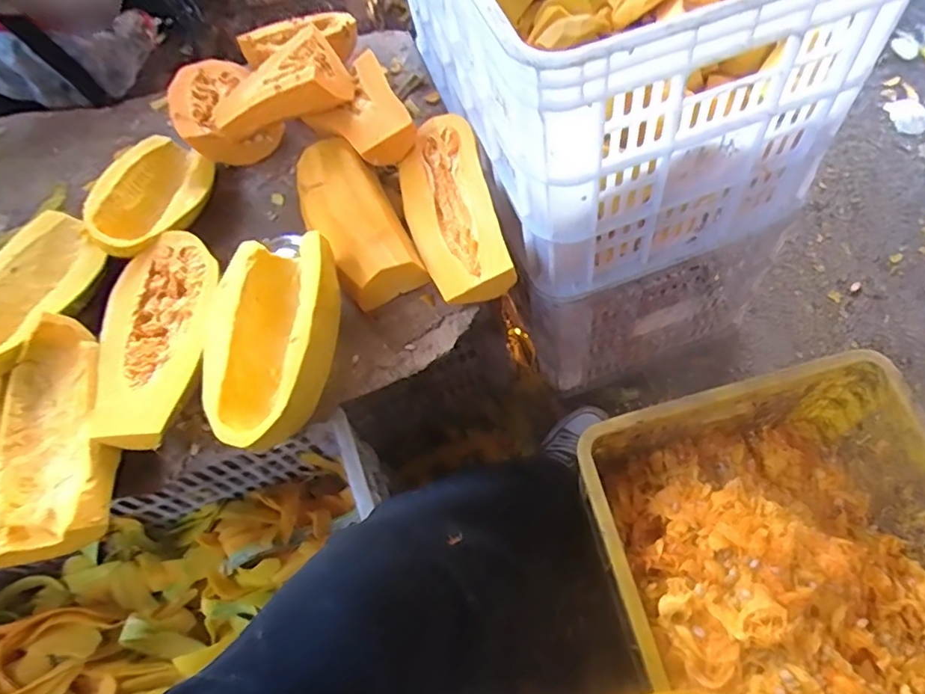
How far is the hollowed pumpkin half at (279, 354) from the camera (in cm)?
56.2
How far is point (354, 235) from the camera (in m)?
0.611
